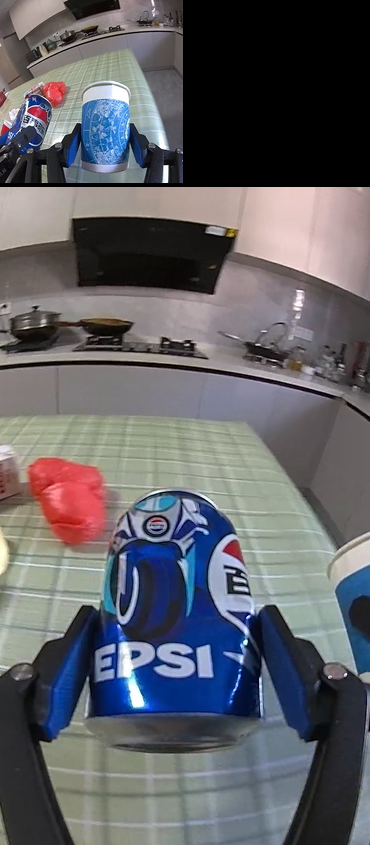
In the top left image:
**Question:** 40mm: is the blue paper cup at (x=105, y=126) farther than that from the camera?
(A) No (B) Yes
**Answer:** B

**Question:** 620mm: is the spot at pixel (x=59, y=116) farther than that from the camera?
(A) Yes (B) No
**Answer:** B

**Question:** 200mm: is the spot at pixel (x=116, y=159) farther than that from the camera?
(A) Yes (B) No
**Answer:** B

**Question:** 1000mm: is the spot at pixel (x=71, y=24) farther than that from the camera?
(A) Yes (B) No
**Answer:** A

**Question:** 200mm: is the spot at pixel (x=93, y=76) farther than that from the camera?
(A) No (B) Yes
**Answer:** B

